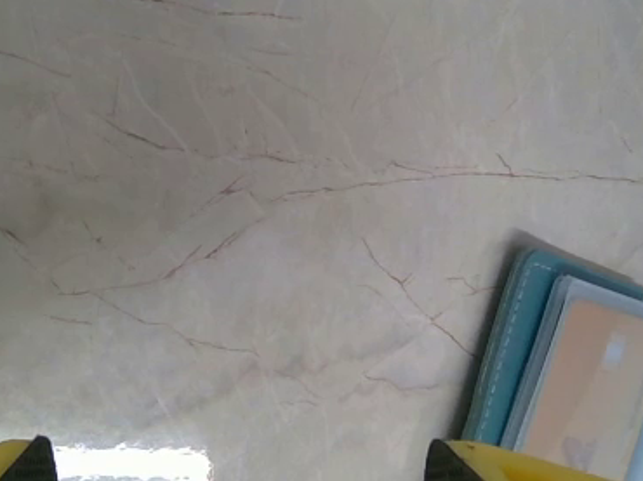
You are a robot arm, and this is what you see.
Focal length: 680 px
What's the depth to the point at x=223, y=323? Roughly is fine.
13 centimeters.
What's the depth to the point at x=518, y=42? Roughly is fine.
16 centimeters.
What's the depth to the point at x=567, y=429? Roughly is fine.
19 centimeters.
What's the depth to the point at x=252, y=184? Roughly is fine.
13 centimeters.
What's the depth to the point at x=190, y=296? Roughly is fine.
12 centimeters.
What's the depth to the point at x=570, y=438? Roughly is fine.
19 centimeters.
